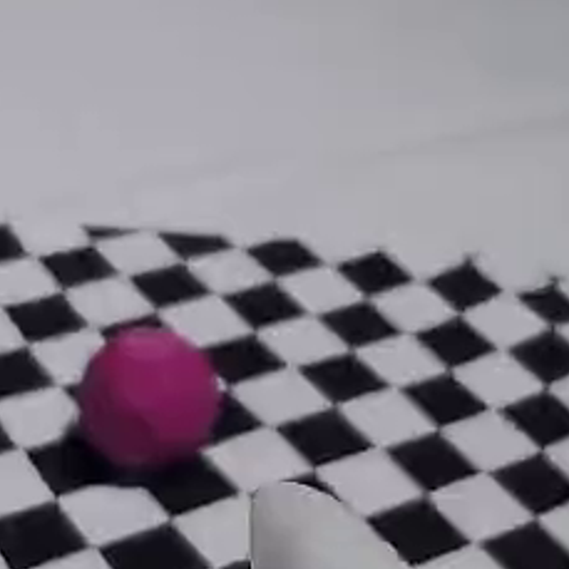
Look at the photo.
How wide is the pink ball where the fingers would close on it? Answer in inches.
1.3

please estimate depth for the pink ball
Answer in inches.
12.4

